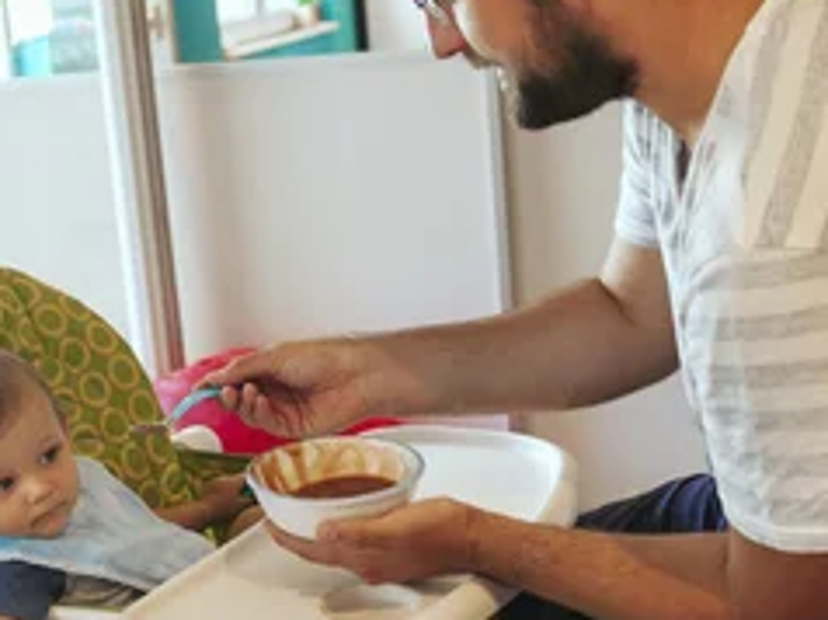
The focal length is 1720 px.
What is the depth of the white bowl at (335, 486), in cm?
161.8
